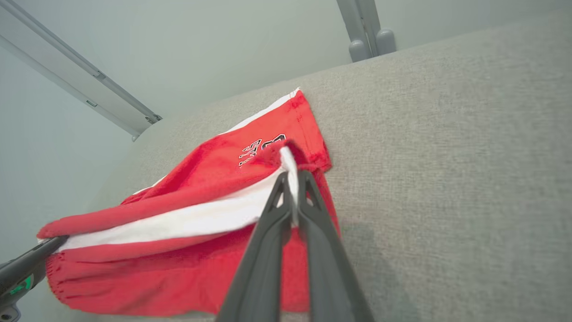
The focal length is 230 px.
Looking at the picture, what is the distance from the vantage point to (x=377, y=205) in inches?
6.48

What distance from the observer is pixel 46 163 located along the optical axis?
2.486 ft

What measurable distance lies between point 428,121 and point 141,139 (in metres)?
0.618

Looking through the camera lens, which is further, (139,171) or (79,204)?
(79,204)

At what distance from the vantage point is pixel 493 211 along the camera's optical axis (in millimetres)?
130

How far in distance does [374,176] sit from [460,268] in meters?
0.079

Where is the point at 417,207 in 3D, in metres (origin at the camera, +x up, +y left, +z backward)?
(-0.032, -0.090, -0.151)

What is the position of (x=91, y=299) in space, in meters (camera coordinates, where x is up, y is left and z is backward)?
(-0.141, 0.198, -0.219)

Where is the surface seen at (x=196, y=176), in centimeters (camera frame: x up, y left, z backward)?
(-2.0, 11.8, -29.6)

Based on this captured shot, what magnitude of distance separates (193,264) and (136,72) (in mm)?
915

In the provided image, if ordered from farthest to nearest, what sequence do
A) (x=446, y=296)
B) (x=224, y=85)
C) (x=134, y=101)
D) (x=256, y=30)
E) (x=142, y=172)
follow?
(x=134, y=101), (x=224, y=85), (x=256, y=30), (x=142, y=172), (x=446, y=296)

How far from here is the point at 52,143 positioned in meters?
0.780

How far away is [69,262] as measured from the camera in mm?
219

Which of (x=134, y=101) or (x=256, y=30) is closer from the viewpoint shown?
(x=256, y=30)

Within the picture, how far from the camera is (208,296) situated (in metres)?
0.181

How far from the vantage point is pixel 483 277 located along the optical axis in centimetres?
11.7

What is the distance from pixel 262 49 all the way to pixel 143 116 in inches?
29.16

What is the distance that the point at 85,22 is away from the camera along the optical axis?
0.692 metres

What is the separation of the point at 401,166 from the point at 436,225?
0.050 meters

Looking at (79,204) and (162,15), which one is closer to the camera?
(162,15)

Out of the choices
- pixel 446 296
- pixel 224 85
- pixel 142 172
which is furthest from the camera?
pixel 224 85

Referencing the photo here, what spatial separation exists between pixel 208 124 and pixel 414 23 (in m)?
0.479

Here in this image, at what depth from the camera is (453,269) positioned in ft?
0.410
